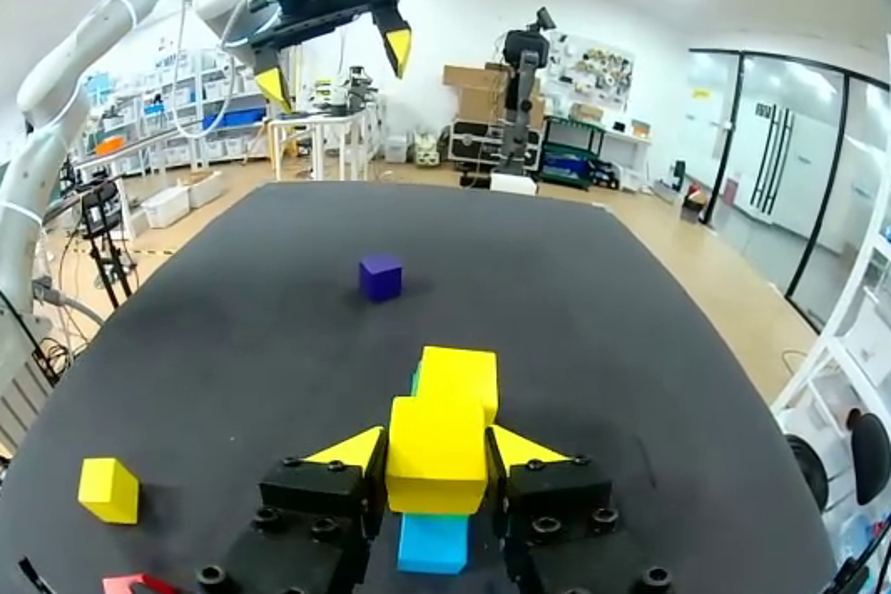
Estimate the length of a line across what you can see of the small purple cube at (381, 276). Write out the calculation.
Physical size ≈ 4.2 cm
Edge pixels: (381, 255), (381, 300)
Size in the image = 300 - 255 = 45 px
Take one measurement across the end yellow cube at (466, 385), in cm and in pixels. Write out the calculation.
Physical size ≈ 3.0 cm
Edge pixels: (419, 381), (497, 389)
Size in the image = √((497 - 419)² + (389 - 381)²) = 78 px
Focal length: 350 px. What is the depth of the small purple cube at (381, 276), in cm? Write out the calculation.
Depth = focal length · physical size / size in the image = 350 · 4.2 / 45 = 32.7 cm
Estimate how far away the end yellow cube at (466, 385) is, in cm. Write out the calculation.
Depth = focal length · physical size / size in the image = 350 · 3.0 / 78 = 13.5 cm
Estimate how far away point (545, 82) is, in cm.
355.1
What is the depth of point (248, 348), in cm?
25.0
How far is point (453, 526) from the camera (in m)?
0.134
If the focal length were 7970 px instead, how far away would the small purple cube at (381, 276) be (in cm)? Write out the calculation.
Depth = focal length · physical size / size in the image = 7970 · 4.2 / 45 = 743.9 cm
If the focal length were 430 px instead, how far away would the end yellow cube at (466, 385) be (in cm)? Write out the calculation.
Depth = focal length · physical size / size in the image = 430 · 3.0 / 78 = 16.5 cm
